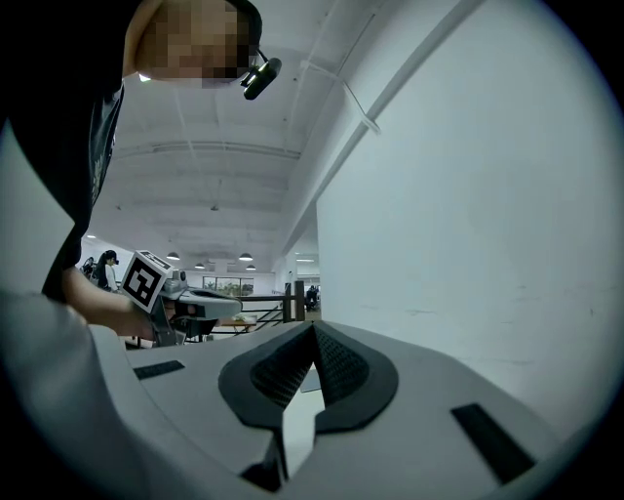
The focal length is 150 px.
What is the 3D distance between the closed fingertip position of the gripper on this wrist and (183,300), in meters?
0.187

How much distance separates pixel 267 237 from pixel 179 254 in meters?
3.762

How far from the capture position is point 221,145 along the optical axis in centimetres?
181.0

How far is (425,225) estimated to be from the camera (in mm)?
476

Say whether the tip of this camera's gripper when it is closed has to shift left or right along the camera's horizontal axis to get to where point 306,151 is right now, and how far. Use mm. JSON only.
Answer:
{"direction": "left", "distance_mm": 103}

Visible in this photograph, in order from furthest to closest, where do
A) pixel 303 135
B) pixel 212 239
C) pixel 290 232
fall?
1. pixel 212 239
2. pixel 290 232
3. pixel 303 135

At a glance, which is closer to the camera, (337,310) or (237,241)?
(337,310)

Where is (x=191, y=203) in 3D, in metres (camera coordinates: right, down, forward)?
(-3.487, -1.289, 3.387)

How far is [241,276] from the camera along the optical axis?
5066 millimetres

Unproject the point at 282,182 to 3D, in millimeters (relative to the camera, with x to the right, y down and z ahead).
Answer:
(-725, -1528, 3161)

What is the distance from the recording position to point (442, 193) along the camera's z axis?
0.405 m

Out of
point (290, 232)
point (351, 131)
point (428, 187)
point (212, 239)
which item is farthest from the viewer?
point (212, 239)

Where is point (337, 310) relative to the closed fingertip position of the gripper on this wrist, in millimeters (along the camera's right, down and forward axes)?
(189, 414, 960)

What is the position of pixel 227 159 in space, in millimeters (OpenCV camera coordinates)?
(-1626, -1681, 2293)

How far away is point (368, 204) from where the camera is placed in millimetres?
805

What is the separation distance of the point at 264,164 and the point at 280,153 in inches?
22.87

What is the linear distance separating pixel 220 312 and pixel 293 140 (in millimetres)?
2551

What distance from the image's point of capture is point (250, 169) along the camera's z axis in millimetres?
2667

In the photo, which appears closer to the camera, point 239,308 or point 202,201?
point 239,308

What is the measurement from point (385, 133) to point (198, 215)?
17.325 ft

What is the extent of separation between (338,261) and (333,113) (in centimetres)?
145.2

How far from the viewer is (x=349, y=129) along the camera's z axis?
85.9 centimetres

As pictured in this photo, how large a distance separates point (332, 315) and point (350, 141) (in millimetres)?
1328

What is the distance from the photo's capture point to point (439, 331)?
0.378 m

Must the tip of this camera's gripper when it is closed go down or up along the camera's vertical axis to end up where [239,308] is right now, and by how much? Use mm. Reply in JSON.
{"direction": "down", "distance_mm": 48}

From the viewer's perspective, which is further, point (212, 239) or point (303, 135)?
point (212, 239)

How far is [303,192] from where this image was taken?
203.4 cm
